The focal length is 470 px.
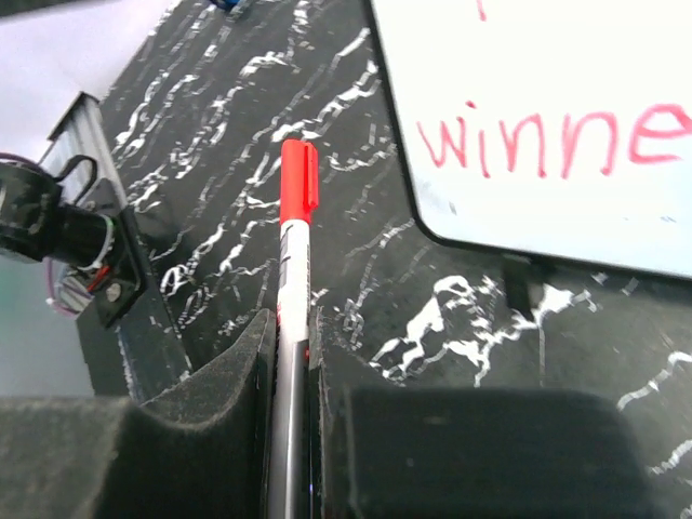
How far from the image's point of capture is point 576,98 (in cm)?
18.1

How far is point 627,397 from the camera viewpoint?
0.725 feet

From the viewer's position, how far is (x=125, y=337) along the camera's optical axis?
448mm

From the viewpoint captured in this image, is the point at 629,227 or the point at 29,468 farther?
the point at 629,227

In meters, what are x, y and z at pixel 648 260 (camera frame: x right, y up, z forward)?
(0.128, 0.000, 0.205)

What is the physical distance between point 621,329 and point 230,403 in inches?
8.55

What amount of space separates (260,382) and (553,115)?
160 mm

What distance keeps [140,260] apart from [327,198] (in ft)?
0.770

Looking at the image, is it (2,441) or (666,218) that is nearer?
(2,441)

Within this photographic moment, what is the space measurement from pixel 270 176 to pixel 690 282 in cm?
29.7

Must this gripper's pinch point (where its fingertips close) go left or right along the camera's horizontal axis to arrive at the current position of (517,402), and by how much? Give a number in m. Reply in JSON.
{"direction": "right", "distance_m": 0.029}

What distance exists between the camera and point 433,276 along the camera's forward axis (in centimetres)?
29.1

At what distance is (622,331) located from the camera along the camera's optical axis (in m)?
0.230

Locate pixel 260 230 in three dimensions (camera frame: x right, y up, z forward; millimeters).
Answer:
(-72, 24, 387)

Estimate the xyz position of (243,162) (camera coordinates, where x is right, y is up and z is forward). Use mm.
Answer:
(-94, 89, 426)

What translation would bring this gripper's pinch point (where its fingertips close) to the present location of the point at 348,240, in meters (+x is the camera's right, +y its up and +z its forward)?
(0.018, 0.033, 0.186)

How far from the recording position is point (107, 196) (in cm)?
54.1

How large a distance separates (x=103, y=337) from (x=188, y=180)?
18.5 cm

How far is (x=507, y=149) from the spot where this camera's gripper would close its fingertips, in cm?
12.7

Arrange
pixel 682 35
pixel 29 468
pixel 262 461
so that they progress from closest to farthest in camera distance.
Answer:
pixel 29 468, pixel 262 461, pixel 682 35

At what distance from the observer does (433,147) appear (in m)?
0.233

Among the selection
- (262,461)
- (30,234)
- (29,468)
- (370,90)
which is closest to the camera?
(29,468)

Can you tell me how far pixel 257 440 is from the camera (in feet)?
0.297

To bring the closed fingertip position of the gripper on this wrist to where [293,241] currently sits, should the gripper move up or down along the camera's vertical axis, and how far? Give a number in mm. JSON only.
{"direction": "up", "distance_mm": 25}

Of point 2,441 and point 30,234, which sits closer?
point 2,441

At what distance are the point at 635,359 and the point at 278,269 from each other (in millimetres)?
236

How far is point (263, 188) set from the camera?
40.0cm
